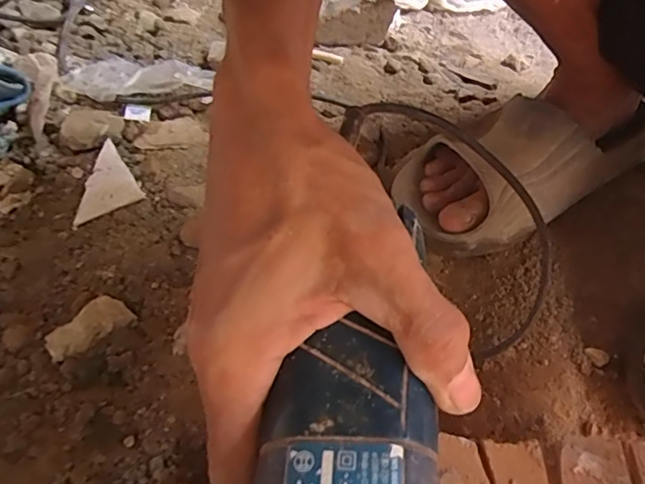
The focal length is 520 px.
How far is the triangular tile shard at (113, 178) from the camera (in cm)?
44.8
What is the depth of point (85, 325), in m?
0.358
